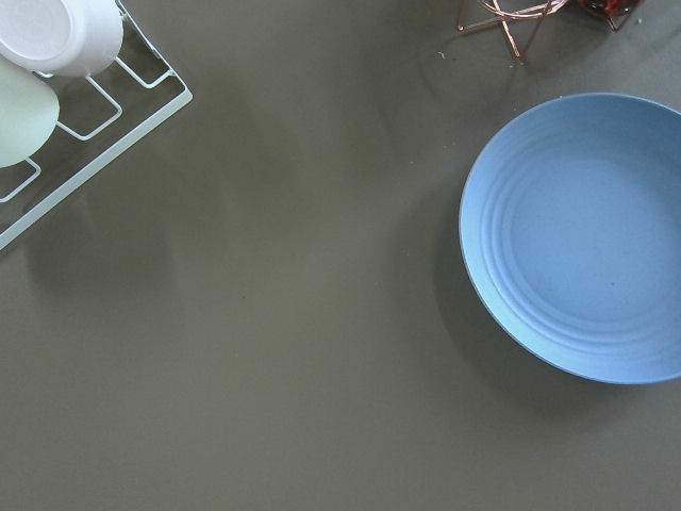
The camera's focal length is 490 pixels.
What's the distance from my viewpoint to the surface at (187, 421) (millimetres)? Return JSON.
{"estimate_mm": 386}
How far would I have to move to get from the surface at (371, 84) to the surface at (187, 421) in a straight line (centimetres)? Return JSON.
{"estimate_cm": 32}
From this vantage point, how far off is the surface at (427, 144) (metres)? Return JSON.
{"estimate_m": 0.42}
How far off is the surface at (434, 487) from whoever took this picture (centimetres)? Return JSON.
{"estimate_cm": 36}
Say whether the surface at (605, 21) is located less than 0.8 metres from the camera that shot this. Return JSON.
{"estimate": true}
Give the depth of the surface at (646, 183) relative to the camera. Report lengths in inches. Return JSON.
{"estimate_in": 16}
